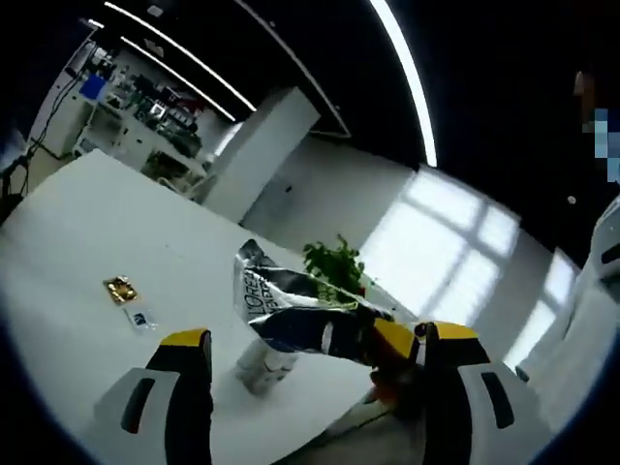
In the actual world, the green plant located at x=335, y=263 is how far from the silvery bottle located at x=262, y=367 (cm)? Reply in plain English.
roughly 82.2 cm
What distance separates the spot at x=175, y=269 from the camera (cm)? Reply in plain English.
The camera is 44.9 cm from the spot at x=175, y=269.
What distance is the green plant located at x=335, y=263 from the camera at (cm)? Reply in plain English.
Estimated at 108.1 cm.
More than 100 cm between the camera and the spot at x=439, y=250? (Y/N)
Y
